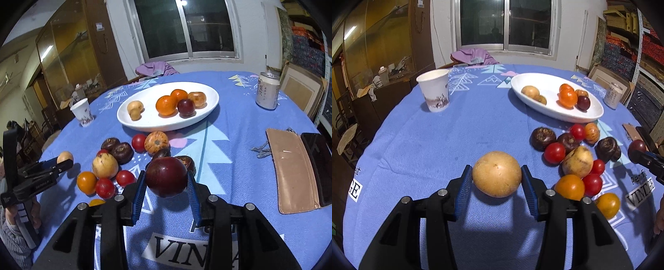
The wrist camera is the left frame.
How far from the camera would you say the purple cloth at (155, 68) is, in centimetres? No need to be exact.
It's roughly 104 cm from the lens.
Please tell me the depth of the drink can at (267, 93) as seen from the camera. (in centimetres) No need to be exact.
It's about 23 cm away.
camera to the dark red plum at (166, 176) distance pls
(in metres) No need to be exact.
Estimated at 0.11 m.
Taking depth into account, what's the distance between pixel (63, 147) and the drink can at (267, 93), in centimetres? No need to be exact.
It's about 60 cm.
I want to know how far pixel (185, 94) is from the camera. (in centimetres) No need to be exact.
About 29 cm.
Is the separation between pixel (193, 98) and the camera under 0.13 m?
Nope
